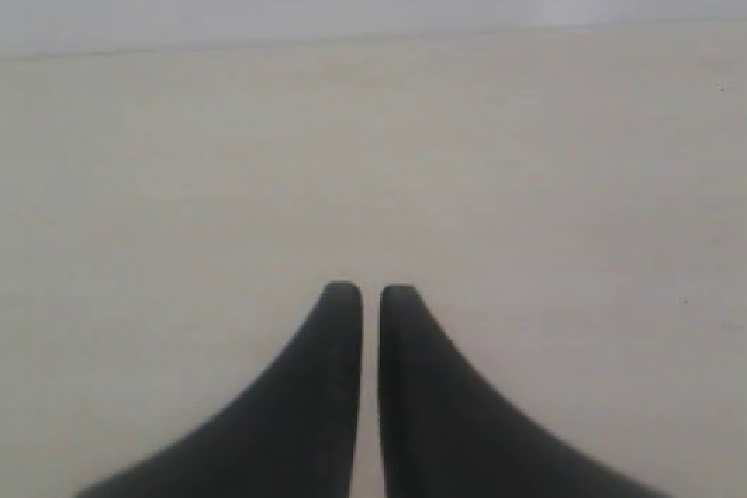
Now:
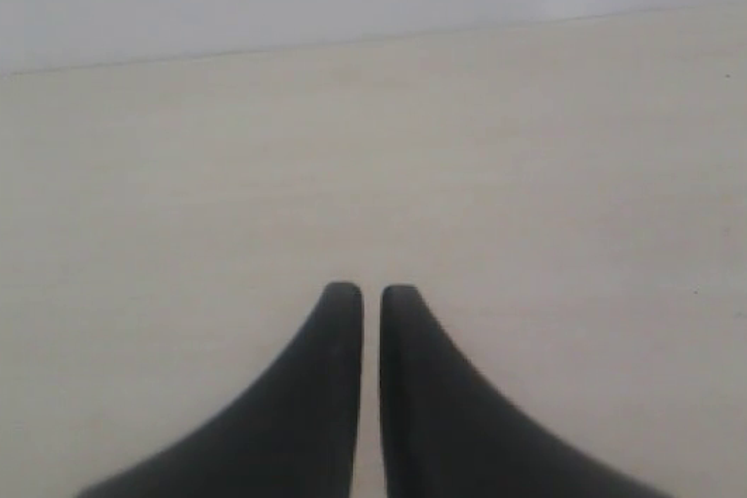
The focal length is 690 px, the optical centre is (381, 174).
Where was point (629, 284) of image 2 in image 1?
[624, 293]
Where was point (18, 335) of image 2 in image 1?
[9, 323]
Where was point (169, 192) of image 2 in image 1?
[164, 184]
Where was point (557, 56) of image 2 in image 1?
[556, 64]
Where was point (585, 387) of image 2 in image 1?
[579, 394]
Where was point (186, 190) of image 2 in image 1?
[181, 183]
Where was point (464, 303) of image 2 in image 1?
[460, 306]
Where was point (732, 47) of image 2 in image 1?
[729, 61]
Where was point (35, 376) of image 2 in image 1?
[25, 365]
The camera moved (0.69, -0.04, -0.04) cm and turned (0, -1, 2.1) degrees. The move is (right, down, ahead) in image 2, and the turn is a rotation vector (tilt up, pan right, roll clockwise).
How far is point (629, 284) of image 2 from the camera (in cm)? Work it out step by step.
Match in image 1: (624, 293)
Lens distortion: small
Without the rotation = (624, 293) rotated by (0, 1, -2.1) degrees = (642, 284)
Shift in x = 642 - 629 = 13 px
Pixels from centre = 642 - 381 = 261 px
Depth = (focal length * move right - pixels from centre * move ahead) / shift = (690 * 0.69 - 261 * (-0.04)) / 13 = (476.1 - (-10.44)) / 13 = 486.54 / 13 = 37.4 cm
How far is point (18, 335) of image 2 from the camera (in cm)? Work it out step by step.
Match in image 1: (9, 323)
Lens distortion: small
Without the rotation = (9, 323) rotated by (0, 1, -2.1) degrees = (30, 335)
Shift in x = 30 - 18 = 12 px
Pixels from centre = 30 - 381 = -351 px
Depth = (focal length * move right - pixels from centre * move ahead) / shift = (690 * 0.69 - (-351) * (-0.04)) / 12 = (476.1 - 14.04) / 12 = 462.06 / 12 = 38.5 cm
